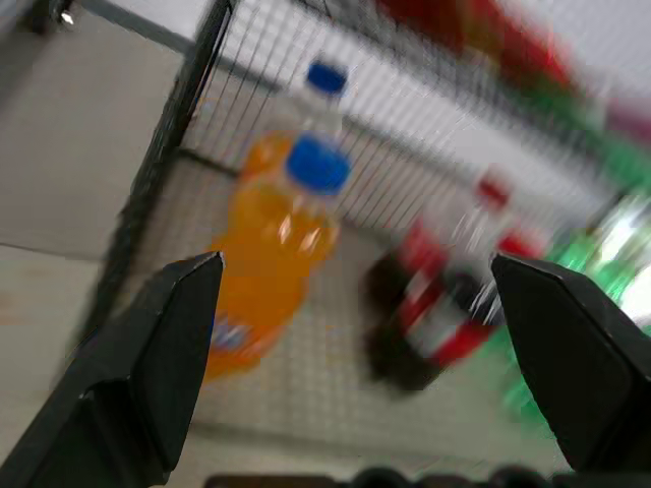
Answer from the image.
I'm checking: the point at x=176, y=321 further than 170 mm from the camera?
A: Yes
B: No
B

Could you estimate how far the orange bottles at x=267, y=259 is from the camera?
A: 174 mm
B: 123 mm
A

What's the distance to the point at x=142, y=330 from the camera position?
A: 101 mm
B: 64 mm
B

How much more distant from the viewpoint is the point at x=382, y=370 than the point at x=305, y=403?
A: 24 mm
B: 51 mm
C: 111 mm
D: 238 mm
B

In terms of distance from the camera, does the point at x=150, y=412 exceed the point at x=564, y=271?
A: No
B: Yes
A

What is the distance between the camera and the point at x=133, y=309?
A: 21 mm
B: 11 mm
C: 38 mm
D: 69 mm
D

